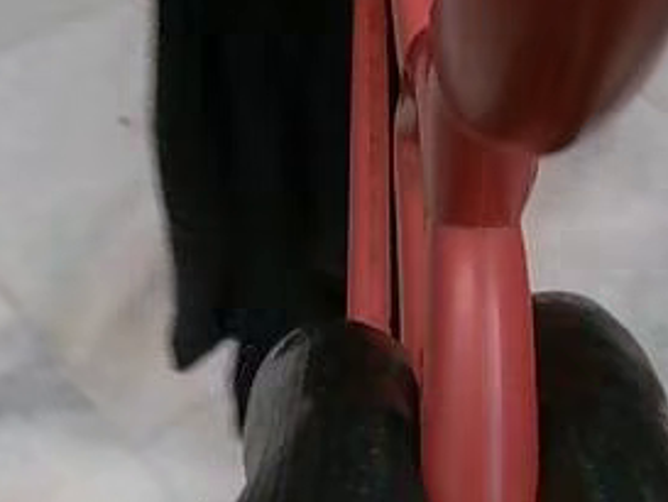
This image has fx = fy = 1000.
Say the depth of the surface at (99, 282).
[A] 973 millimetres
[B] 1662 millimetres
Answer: [A] 973 millimetres
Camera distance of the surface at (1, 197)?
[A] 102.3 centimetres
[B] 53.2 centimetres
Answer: [A] 102.3 centimetres
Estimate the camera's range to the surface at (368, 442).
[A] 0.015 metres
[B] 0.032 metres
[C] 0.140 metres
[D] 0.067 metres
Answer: [D] 0.067 metres
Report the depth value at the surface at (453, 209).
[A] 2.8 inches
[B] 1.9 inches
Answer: [A] 2.8 inches
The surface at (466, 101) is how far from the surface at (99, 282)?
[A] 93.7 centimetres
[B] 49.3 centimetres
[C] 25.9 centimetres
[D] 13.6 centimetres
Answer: [A] 93.7 centimetres
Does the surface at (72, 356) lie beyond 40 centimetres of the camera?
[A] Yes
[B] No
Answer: [A] Yes
